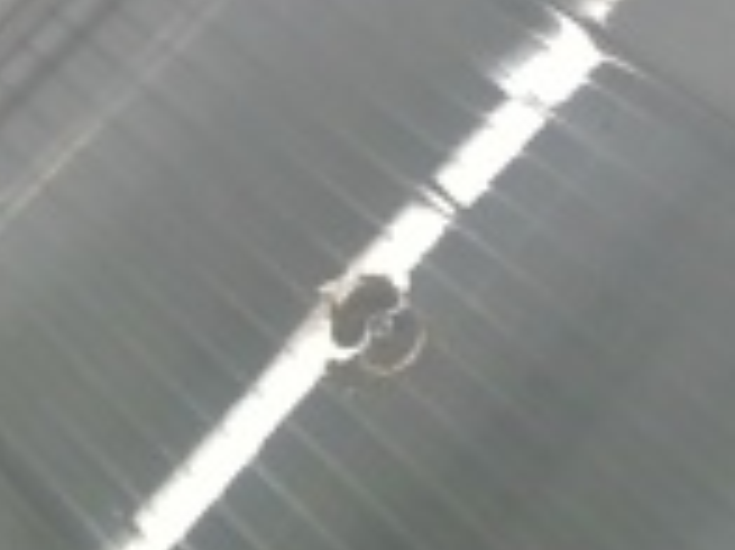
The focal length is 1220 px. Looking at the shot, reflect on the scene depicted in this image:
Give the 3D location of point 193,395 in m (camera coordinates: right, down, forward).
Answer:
(-0.035, 0.024, 0.248)

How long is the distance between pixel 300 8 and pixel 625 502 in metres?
0.126

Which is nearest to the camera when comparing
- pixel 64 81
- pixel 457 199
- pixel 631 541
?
pixel 631 541

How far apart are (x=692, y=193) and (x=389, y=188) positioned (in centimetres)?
6.1

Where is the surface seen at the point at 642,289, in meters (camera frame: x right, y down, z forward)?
(0.053, 0.002, 0.236)

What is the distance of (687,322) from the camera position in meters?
0.232

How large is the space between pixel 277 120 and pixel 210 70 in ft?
0.070

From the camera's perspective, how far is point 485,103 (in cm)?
25.3

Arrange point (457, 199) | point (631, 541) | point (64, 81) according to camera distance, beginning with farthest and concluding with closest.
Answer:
point (64, 81), point (457, 199), point (631, 541)

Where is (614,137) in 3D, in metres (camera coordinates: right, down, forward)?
(0.050, -0.028, 0.245)

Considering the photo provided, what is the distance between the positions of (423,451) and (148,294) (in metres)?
0.067

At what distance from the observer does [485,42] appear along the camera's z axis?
25.7 centimetres

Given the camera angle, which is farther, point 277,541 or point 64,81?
point 64,81

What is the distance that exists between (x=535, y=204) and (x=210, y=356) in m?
0.073

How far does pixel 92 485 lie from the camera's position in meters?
0.247

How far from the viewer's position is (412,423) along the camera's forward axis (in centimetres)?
23.8

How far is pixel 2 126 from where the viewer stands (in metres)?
0.276

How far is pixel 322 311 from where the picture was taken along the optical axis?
248 millimetres

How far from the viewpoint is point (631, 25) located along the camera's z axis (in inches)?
9.93

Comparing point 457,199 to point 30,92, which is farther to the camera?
point 30,92

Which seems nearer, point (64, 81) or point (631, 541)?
point (631, 541)

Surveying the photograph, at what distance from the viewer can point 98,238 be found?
262 mm

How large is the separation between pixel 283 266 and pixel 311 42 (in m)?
0.052
